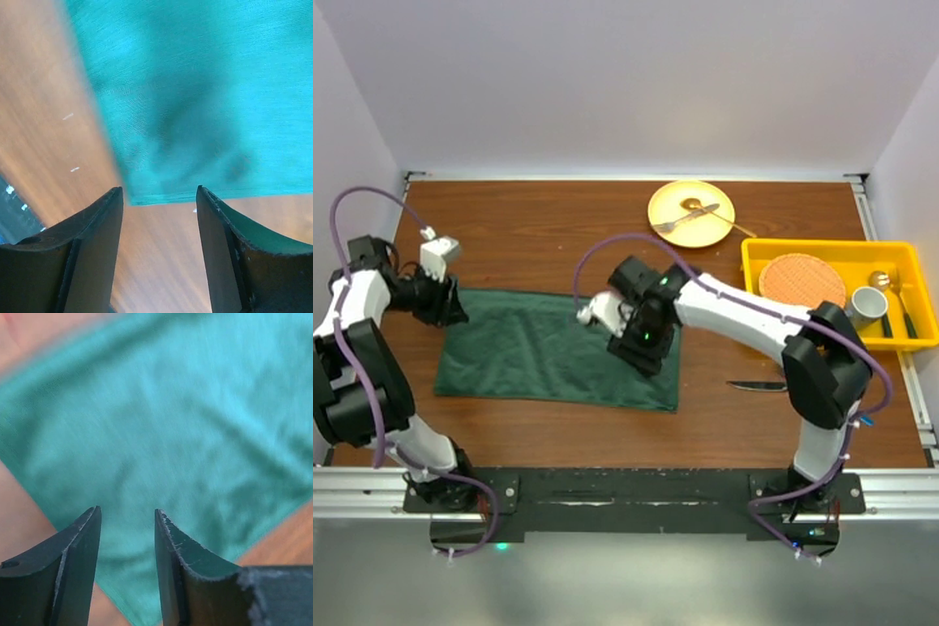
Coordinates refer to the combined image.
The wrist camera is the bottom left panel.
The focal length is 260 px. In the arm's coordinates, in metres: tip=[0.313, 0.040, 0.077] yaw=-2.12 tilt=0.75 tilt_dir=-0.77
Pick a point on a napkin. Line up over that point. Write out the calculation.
Napkin: at (157, 424)
Where the gripper would land: (113, 492)
Error right in the picture ≈ 0.036 m
Error up in the picture ≈ 0.057 m
Picture right, in the arm's axes = (cos(yaw), sin(yaw)) = (cos(-2.12), sin(-2.12)) = (-0.522, -0.853)
Picture up, in the arm's axes = (-sin(yaw), cos(yaw)) = (0.853, -0.522)
Move = error right × picture right + error up × picture up = 0.036 × (-0.522, -0.853) + 0.057 × (0.853, -0.522) = (0.030, -0.060) m
Target = tip + move = (0.313, 0.040) + (0.030, -0.060) = (0.343, -0.020) m
Distance to move = √(0.030² + (-0.060)²) = 0.067 m
Lined up before the move (within 0.02 m)? 0.067 ≥ 0.02, so no
